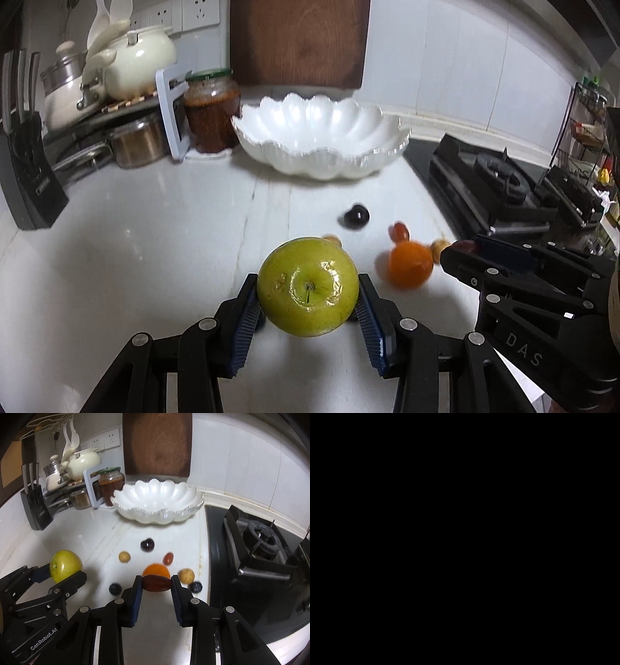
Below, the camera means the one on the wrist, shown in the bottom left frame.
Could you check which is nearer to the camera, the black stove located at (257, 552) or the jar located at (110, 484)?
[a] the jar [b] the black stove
b

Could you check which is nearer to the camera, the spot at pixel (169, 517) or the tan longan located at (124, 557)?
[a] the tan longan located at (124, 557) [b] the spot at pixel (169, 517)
a

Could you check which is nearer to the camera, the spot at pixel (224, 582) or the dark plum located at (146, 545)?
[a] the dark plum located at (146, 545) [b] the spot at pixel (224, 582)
b

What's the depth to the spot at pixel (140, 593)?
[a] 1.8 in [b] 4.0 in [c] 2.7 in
b

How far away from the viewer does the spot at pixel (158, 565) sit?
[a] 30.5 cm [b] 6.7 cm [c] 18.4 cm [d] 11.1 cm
c

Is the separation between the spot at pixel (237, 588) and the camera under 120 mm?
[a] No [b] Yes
a

